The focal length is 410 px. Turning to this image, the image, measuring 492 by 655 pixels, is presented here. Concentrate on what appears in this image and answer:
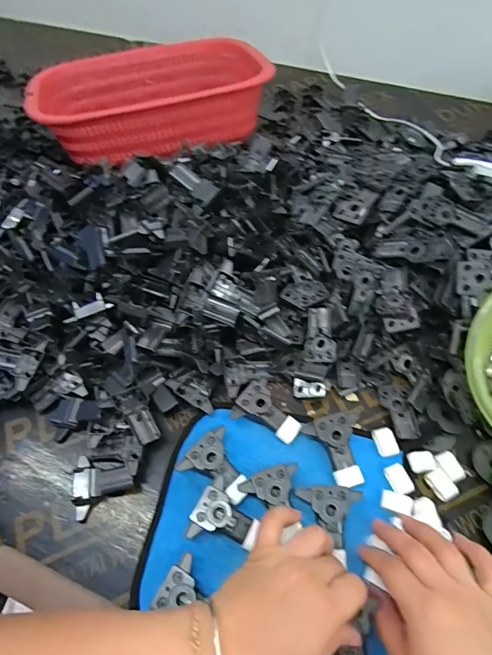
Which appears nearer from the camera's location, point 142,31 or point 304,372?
point 304,372

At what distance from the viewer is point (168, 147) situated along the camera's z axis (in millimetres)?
600

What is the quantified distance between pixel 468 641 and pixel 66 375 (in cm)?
41.1

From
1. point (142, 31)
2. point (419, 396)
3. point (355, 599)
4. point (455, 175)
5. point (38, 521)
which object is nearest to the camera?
point (355, 599)

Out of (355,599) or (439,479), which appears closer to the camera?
(355,599)

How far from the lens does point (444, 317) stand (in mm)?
432

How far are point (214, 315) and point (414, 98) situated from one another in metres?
0.626

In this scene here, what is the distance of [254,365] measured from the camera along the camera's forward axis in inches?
17.60

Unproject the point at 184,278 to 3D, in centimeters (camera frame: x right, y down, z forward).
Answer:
(-6.4, -5.1, 42.8)

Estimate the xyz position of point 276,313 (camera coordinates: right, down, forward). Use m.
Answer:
(0.034, -0.016, 0.469)

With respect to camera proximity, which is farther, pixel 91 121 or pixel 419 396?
pixel 91 121

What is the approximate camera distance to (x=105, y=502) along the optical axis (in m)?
0.395

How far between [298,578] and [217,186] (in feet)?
1.241

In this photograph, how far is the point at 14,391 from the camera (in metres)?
0.425

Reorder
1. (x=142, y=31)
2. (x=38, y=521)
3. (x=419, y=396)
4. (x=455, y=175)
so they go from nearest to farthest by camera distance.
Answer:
1. (x=38, y=521)
2. (x=419, y=396)
3. (x=455, y=175)
4. (x=142, y=31)

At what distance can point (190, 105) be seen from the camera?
0.558m

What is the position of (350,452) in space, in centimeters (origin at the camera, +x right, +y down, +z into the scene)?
(10.1, 12.0, 39.4)

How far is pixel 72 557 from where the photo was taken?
36.2 cm

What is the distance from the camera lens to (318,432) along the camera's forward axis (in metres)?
0.396

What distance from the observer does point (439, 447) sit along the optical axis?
40.4cm

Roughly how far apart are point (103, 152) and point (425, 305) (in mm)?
471

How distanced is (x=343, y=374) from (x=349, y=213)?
181 millimetres

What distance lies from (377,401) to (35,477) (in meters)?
0.356
